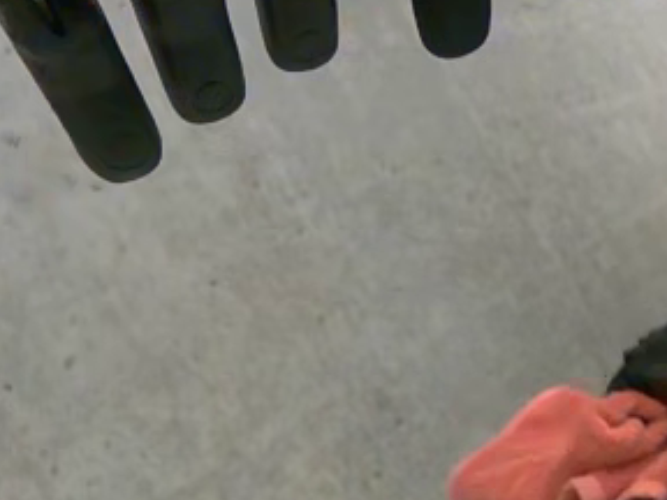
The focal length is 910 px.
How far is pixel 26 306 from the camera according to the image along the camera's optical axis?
0.807 metres

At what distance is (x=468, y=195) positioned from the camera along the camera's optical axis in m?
1.279

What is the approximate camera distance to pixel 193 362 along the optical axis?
2.886ft

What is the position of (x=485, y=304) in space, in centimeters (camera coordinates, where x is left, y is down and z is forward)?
(-20.2, 7.2, 119.9)

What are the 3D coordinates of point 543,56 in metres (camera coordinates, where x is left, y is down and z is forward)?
(-0.369, -0.339, 1.604)

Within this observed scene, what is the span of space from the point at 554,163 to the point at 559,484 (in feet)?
3.306

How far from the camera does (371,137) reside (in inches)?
47.26

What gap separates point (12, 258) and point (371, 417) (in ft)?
1.289

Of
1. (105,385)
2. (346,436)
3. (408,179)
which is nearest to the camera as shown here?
(105,385)

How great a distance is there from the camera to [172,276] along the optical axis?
91.3cm

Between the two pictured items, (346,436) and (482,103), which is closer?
(346,436)

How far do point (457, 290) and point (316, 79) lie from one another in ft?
1.046

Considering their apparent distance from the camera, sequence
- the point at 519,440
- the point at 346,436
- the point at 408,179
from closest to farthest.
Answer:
the point at 519,440
the point at 346,436
the point at 408,179

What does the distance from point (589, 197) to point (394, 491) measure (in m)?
0.737

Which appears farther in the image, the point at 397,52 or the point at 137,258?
the point at 397,52

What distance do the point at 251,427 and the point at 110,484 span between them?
6.15 inches

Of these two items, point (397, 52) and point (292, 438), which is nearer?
point (292, 438)

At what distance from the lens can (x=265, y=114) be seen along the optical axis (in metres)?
1.094

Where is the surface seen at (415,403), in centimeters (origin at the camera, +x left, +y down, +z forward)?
(-9.5, 17.8, 103.7)

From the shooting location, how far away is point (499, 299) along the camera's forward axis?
4.012 ft

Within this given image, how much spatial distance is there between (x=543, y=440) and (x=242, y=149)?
59.3 cm

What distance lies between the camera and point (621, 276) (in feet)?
4.772

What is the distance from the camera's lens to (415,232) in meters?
1.174
